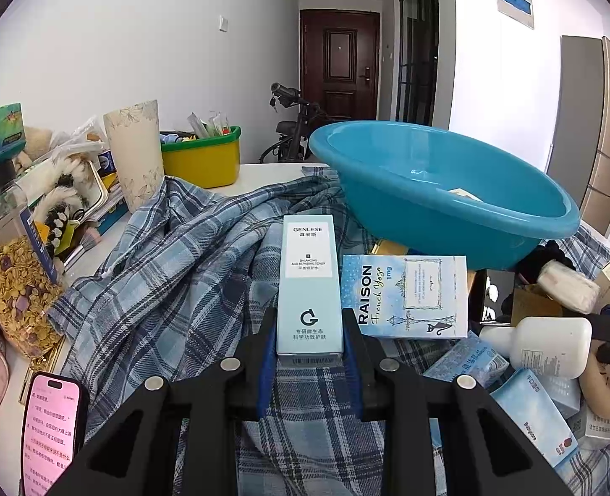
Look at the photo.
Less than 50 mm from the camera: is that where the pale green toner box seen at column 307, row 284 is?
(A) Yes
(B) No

B

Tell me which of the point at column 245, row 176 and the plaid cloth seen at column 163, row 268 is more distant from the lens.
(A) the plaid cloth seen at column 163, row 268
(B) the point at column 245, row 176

B

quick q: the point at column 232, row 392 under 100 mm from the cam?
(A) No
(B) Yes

B

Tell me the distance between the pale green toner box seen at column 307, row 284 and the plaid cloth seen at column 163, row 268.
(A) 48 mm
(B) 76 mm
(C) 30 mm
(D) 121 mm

D

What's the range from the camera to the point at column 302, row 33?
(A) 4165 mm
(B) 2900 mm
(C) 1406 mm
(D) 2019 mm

B

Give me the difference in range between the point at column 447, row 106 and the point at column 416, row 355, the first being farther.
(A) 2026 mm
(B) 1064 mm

B

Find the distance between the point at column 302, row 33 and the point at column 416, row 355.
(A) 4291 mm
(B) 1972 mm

A

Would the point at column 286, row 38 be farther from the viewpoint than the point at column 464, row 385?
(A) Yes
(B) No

A

